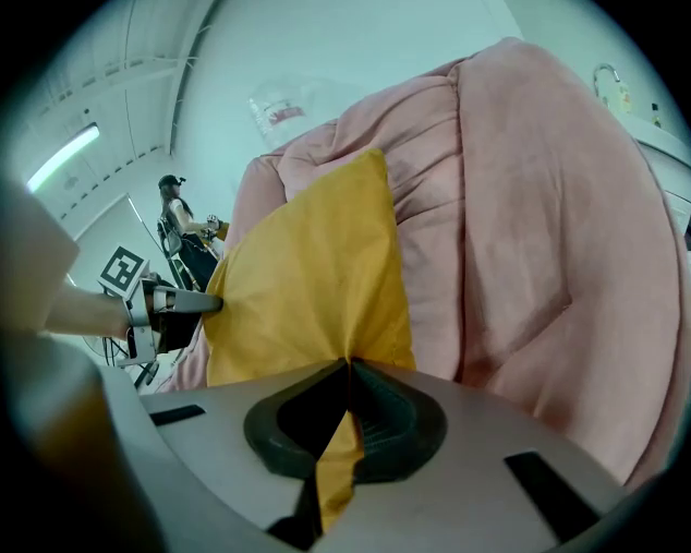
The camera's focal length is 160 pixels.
**Question:** Given pixel (467,169) and pixel (414,180), return the one farther from the camera.
A. pixel (467,169)
B. pixel (414,180)
**Answer:** B. pixel (414,180)

**Question:** When you look at this photo, can you tell me which of the two, pixel (286,191) or pixel (421,273), is positioned farther away from the camera that took it?
A. pixel (286,191)
B. pixel (421,273)
**Answer:** A. pixel (286,191)

**Question:** Give me the range from the camera to pixel (339,129).
A. 13.0 centimeters
B. 21.8 centimeters
**Answer:** B. 21.8 centimeters

**Question:** Checking: how far is pixel (303,178) from pixel (467,169)?
A. 14.6 centimeters
B. 27.6 centimeters
**Answer:** B. 27.6 centimeters

**Question:** Pixel (298,160) from pixel (339,129), distance?
A. 11.0 centimeters
B. 7.7 centimeters
**Answer:** A. 11.0 centimeters

**Question:** Compute the depth of pixel (298,160) in camera coordinates.
A. 28.7 centimeters
B. 20.1 centimeters
**Answer:** A. 28.7 centimeters

**Question:** Depth estimate for pixel (303,178), please.
A. 17.1 centimeters
B. 5.9 centimeters
C. 10.0 centimeters
D. 29.2 centimeters
**Answer:** D. 29.2 centimeters

